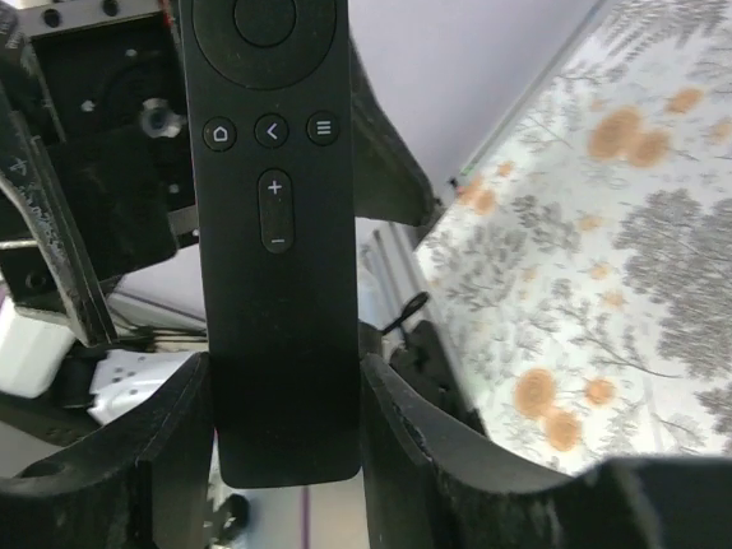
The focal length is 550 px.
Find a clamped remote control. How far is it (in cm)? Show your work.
Pixel: (264, 29)
Endpoints: (200, 235), (353, 228)
Size in pixels = √((353 − 200)² + (235 − 228)²) = 153 px
True size ≈ 3.6 cm
Distance from the camera = focal length × true size / size in pixels = 550 × 3.6 / 153 = 12.9 cm
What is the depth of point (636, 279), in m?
0.383
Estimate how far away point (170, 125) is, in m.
0.207
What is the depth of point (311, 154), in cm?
12.9
